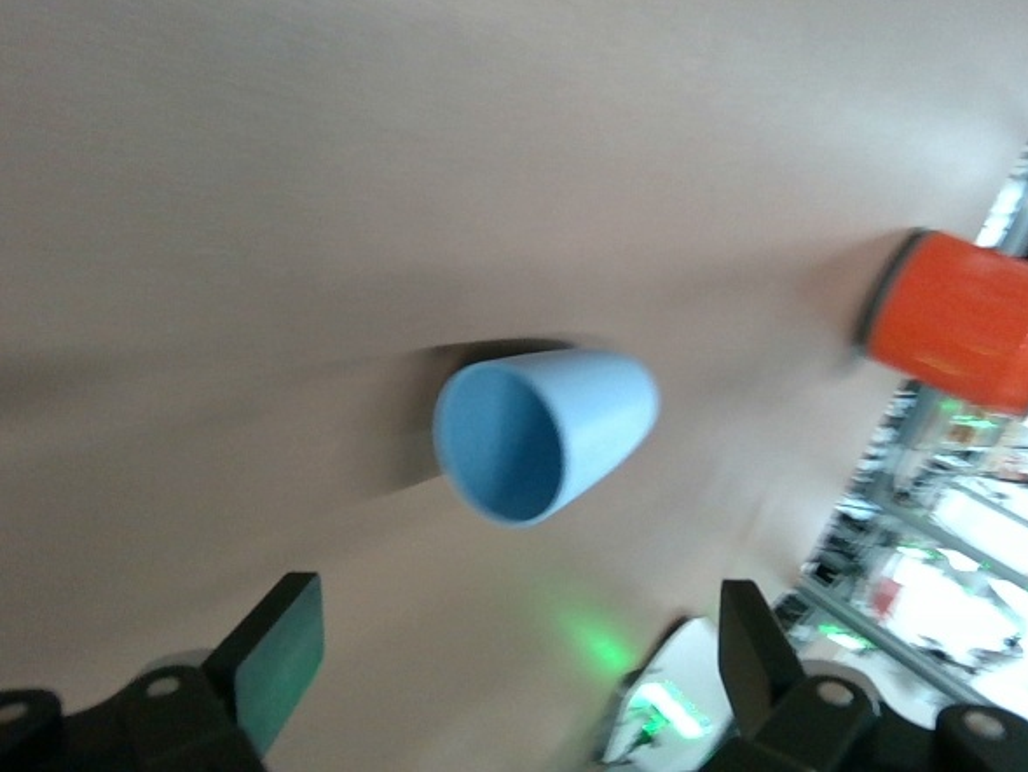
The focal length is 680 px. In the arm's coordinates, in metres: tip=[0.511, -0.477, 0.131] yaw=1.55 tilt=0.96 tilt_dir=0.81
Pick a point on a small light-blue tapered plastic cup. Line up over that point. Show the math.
Small light-blue tapered plastic cup: at (533, 427)
Going straight down, the gripper lands at: (254, 374)
Error right in the image ≈ 0.112 m
Error up in the image ≈ -0.092 m
Image right, in the arm's axes = (cos(yaw), sin(yaw)) = (cos(1.55), sin(1.55)) = (0.021, 1.000)
Image up, in the arm's axes = (-sin(yaw), cos(yaw)) = (-1.000, 0.021)
Move = error right · image right + error up · image up = 0.112 · (0.021, 1.000) + (-0.092) · (-1.000, 0.021) = (0.094, 0.110) m
Goal = tip + move = (0.511, -0.477) + (0.094, 0.110) = (0.605, -0.367) m
Length of the move = √(0.094² + 0.110²) = 0.145 m
Lined up before the move (within 0.02 m)? 0.145 ≥ 0.02, so no
